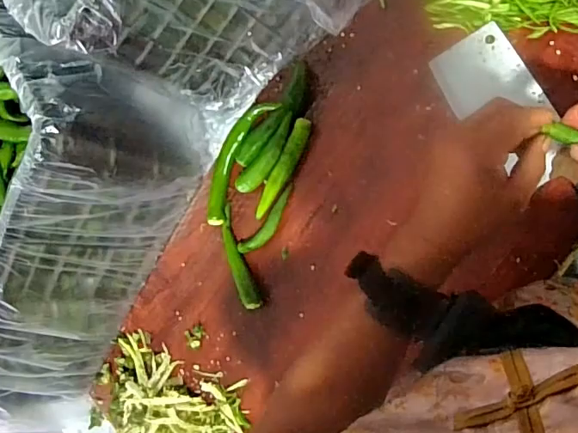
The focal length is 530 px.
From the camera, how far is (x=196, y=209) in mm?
662

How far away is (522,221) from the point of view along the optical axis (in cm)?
47.8

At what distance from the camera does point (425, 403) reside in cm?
31.0

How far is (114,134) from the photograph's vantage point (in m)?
0.530

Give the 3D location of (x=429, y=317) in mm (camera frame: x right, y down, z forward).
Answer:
(95, 72, 358)

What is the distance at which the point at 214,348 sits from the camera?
2.097ft

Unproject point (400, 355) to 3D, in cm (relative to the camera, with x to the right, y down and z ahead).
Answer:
(7.4, 9.9, 35.9)

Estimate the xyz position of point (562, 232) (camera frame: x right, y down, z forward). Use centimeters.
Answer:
(26.0, 2.0, 46.1)

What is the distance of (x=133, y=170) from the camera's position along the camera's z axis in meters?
0.580

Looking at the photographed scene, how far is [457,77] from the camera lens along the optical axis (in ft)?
1.691

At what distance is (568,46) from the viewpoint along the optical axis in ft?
1.517

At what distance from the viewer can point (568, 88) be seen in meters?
0.466
